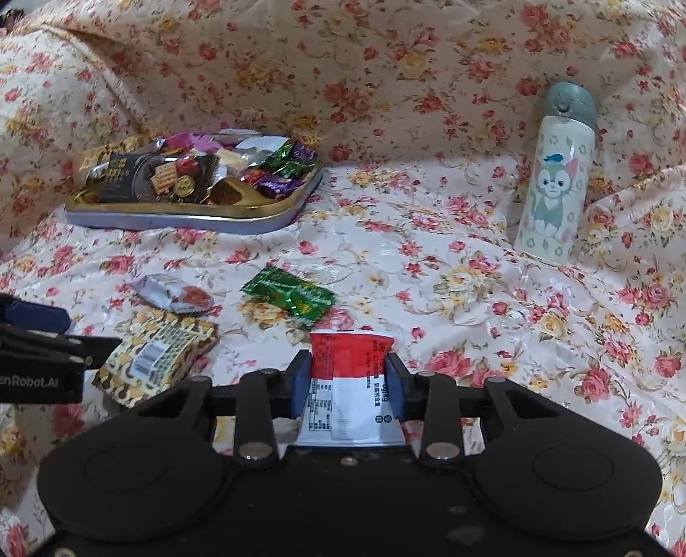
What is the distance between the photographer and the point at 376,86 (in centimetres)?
31.4

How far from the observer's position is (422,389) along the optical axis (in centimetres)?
9.6

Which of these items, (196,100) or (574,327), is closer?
(574,327)

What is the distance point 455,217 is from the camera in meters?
0.353

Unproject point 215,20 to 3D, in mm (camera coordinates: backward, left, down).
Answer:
(-256, 158, -304)

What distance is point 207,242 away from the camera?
24.4cm

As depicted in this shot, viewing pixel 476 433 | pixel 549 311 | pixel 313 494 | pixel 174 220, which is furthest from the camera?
pixel 174 220

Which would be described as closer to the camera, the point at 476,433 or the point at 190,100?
the point at 476,433

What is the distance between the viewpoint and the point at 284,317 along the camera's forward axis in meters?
0.199

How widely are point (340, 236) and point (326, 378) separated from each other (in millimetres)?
156

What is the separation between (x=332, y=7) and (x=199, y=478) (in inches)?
14.76

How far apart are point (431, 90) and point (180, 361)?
1.147 ft

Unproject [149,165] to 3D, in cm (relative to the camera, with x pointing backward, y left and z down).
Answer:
(-25.3, 19.7, -11.3)

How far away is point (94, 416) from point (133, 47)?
475 millimetres

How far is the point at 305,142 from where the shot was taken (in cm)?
39.5

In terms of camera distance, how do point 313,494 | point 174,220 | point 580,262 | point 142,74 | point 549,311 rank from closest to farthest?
point 313,494
point 549,311
point 174,220
point 580,262
point 142,74

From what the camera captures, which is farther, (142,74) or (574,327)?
(142,74)

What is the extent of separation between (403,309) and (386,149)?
256mm

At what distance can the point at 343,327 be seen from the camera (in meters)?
0.196

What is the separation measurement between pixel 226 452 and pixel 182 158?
25.6 centimetres

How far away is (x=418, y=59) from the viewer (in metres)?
0.274

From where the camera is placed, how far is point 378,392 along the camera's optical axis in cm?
12.5

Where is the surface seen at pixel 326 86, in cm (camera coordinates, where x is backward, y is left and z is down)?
(-32.4, 2.8, -22.7)
